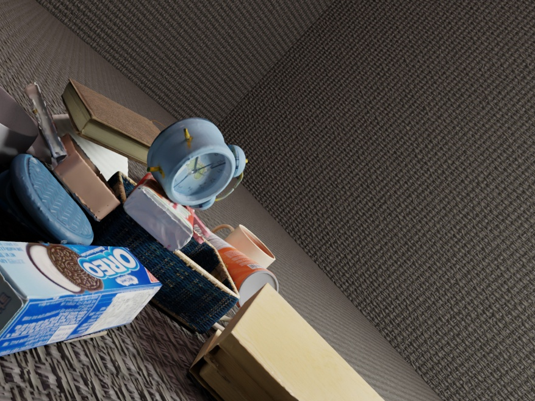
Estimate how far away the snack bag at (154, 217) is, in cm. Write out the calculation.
Edges: (134, 188), (189, 241)
Physical span: about 8.5 cm
Apparent span = sqrt((189 - 134)^2 + (241 - 188)^2) = 76 px
Focal length: about 560 px
Distance = focal length * physical span / apparent span = 560 * 8.5 / 76 = 62.6 cm
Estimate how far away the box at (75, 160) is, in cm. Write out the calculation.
Edges: (26, 95), (119, 201)
Physical span: about 16.1 cm
Apparent span = sqrt((119 - 26)^2 + (201 - 95)^2) = 141 px
Distance = focal length * physical span / apparent span = 560 * 16.1 / 141 = 63.9 cm
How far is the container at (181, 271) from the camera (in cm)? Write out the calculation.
Edges: (109, 185), (238, 293)
Physical span: about 20.9 cm
Apparent span = sqrt((238 - 109)^2 + (293 - 185)^2) = 168 px
Distance = focal length * physical span / apparent span = 560 * 20.9 / 168 = 69.7 cm
